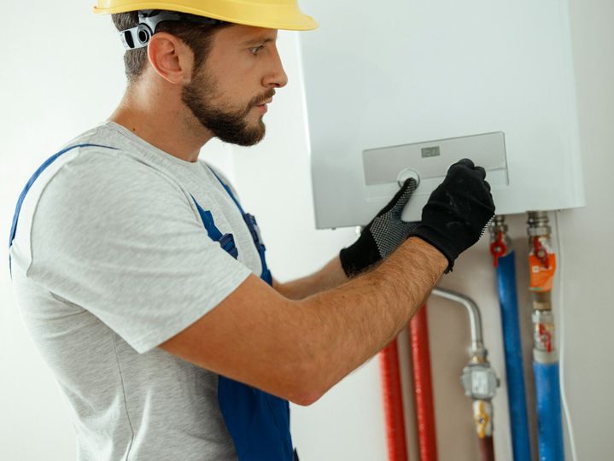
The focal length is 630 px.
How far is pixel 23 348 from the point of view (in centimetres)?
165

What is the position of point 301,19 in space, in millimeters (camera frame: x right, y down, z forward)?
(-7, -300, 891)

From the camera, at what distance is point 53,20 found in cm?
158

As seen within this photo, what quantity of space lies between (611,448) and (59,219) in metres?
1.09

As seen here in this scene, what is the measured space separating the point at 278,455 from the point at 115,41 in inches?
44.4

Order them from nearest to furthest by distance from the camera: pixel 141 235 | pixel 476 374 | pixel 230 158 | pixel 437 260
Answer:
pixel 141 235, pixel 437 260, pixel 476 374, pixel 230 158

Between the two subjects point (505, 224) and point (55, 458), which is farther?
point (55, 458)

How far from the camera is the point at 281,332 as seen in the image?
2.34 feet

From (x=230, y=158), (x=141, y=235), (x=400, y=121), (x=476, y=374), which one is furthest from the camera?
(x=230, y=158)

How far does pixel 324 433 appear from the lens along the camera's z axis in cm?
140

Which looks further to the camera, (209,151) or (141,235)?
(209,151)

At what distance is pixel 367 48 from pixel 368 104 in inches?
3.6

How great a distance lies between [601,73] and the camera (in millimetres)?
1160

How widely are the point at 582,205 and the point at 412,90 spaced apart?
32 centimetres

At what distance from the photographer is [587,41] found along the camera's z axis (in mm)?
1160

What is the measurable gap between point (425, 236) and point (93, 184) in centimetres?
44

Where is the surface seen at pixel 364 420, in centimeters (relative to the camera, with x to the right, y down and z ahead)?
(12, 41, 137)

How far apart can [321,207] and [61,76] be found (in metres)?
0.88

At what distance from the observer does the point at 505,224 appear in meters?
1.17

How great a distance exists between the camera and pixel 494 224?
117 cm

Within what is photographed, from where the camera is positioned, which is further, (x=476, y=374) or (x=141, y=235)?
(x=476, y=374)

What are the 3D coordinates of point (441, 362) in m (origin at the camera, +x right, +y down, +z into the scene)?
(0.28, 0.27, 1.30)

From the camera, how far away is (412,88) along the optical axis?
101 cm
